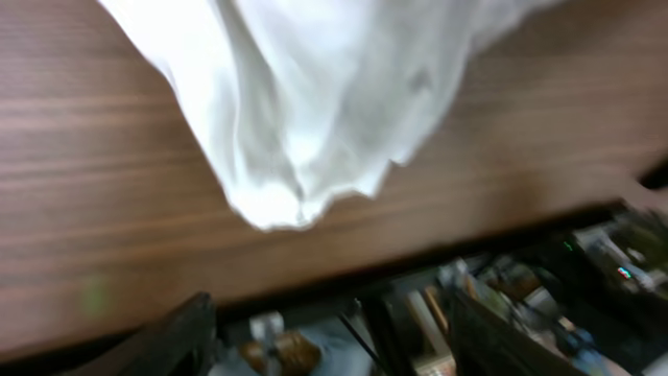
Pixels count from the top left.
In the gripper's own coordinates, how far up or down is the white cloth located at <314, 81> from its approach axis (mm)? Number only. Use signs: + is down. -48
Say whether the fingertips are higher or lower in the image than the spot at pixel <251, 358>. higher
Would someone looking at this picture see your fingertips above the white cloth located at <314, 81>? no
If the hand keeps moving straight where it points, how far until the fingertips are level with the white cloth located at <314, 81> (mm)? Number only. 88
